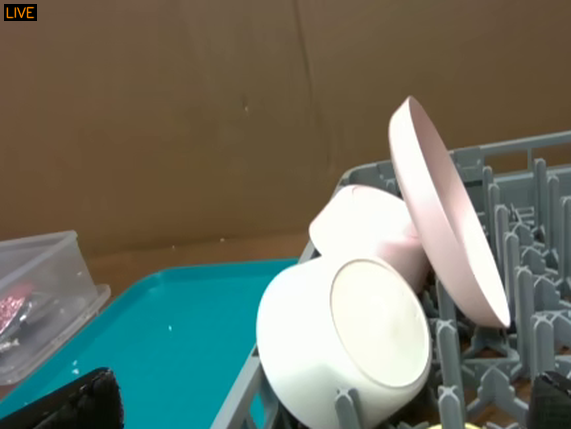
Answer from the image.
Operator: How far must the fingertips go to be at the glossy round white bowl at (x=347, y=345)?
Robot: 141 mm
